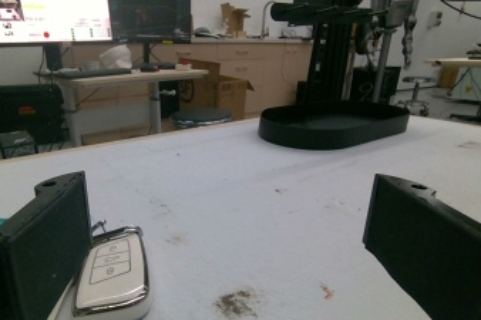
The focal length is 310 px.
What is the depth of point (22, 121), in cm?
248.2
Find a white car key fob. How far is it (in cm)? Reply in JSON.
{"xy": [113, 297], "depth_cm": 16.1}
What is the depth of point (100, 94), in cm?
233.5
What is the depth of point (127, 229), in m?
0.221
